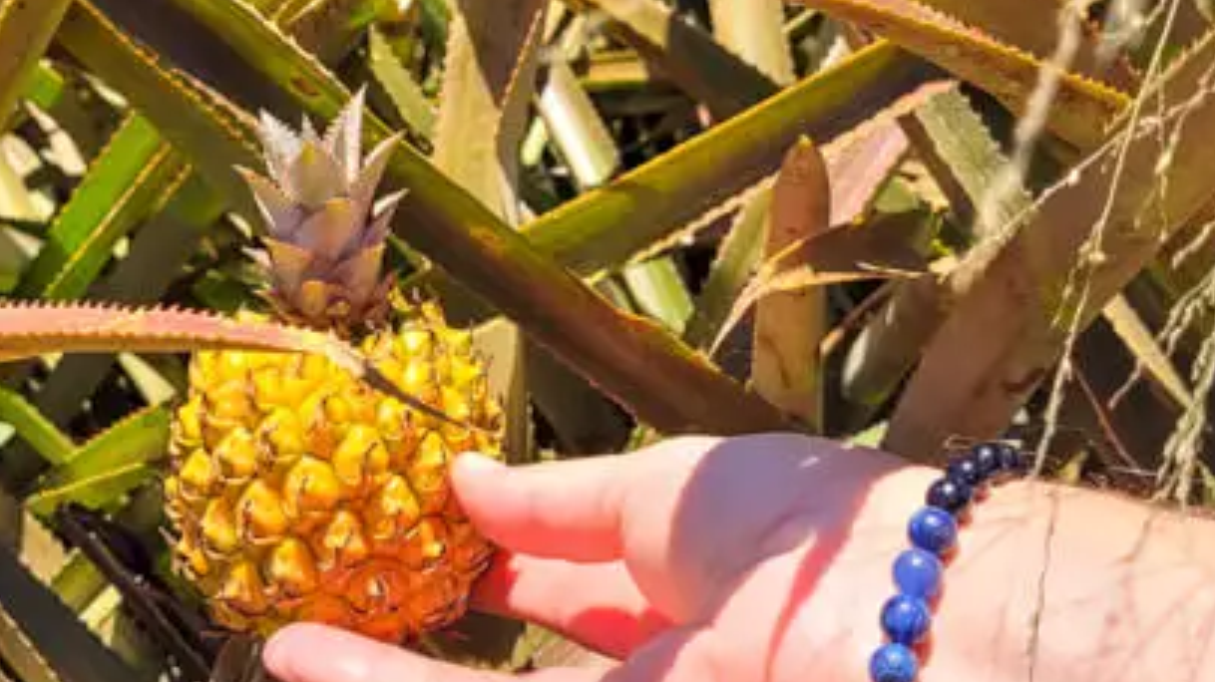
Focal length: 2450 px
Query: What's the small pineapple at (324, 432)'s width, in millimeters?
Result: 74 mm
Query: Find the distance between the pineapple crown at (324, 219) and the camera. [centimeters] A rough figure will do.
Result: 55 cm
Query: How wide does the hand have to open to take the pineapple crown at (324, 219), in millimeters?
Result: 28 mm
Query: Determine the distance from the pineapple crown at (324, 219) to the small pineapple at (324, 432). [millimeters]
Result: 48 mm
